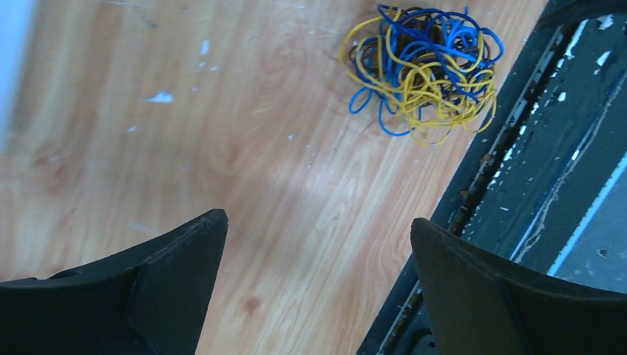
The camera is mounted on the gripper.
- Has point <299, 191> got more than 20 centimeters of space between it and the camera?
A: No
B: Yes
- B
- Does the gap between the lens and point <275, 58> exceed 10 centimeters?
A: Yes
B: No
- A
- distance camera point <554, 88>
A: 76 centimeters
B: 26 centimeters
C: 15 centimeters
D: 45 centimeters
- B
